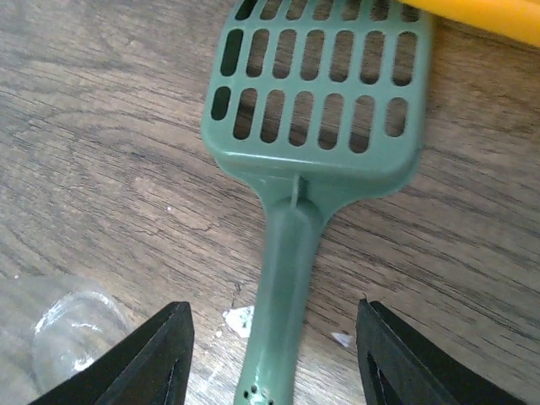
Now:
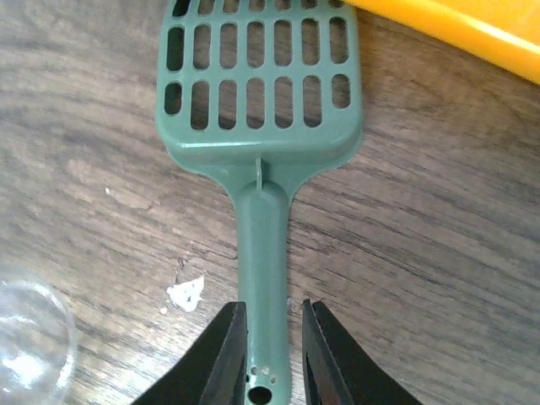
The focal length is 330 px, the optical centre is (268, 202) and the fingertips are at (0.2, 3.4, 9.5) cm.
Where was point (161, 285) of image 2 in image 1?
[217, 308]
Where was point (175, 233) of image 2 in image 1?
[232, 256]
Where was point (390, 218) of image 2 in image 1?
[470, 255]
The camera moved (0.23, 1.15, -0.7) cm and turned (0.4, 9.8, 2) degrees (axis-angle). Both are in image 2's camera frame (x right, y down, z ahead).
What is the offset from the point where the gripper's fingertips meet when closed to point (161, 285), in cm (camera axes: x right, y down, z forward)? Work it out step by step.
In image 1: (217, 308)
Lens distortion: small
Corrected for the turn = (217, 308) rotated by (-0.4, -9.8, -2) degrees = (161, 318)
Parallax in y = 318 - 285 = 33 px
Pixels from centre = 318 - 202 = 116 px
Depth = (focal length * move down - pixels from centre * move ahead) / parallax = (330 * 1.15 - 116 * (-0.7)) / 33 = (379.5 - (-81.2)) / 33 = 460.7 / 33 = 14.0 cm
Right of the camera = (x - centre x) * depth / focal length = (161 - 268) * 14.0 / 330 = -4.5 cm
Down from the camera = (y - centre y) * depth / focal length = (285 - 202) * 14.0 / 330 = 3.5 cm
Offset = (right, down, depth) - fingertips = (-4.5, 3.5, 14.0) - (0.2, 3.4, 9.5) = (-4.7, 0.1, 4.5) cm
Between the fingers? no
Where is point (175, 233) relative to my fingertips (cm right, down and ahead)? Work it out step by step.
In image 1: (232, 256)
Lens distortion: small
Corrected for the turn = (232, 256) rotated by (-0.4, -9.8, -2) degrees = (175, 263)
Parallax in y = 263 - 233 = 30 px
Pixels from centre = 263 - 202 = 61 px
Depth = (focal length * move down - pixels from centre * move ahead) / parallax = (330 * 1.15 - 61 * (-0.7)) / 30 = (379.5 - (-42.7)) / 30 = 422.2 / 30 = 14.1 cm
Right of the camera = (x - centre x) * depth / focal length = (175 - 268) * 14.1 / 330 = -4.0 cm
Down from the camera = (y - centre y) * depth / focal length = (233 - 202) * 14.1 / 330 = 1.3 cm
Offset = (right, down, depth) - fingertips = (-4.0, 1.3, 14.1) - (0.2, 3.4, 9.5) = (-4.2, -2.1, 4.6) cm
Between the fingers? no
